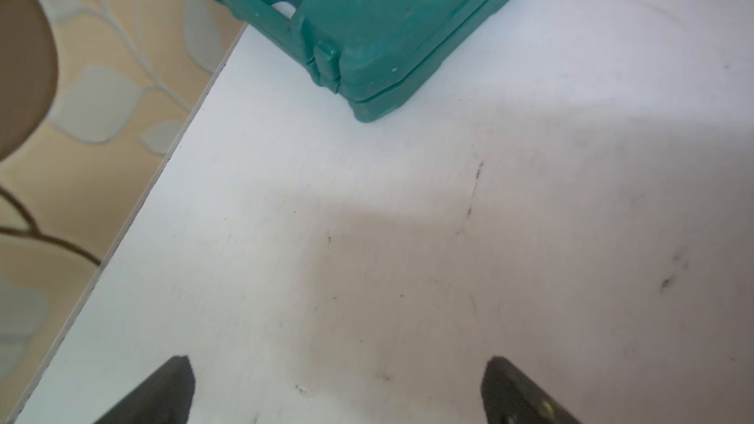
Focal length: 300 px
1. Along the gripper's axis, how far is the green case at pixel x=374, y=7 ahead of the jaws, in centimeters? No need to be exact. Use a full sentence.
Along the tool axis, the green case at pixel x=374, y=7 sits beyond the tool tip by 14 centimeters.
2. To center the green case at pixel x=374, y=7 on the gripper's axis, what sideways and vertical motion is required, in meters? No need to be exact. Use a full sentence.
Aligning the claw with the green case at pixel x=374, y=7 in the gripper frame takes 0.02 meters to the right and 0.10 meters up.
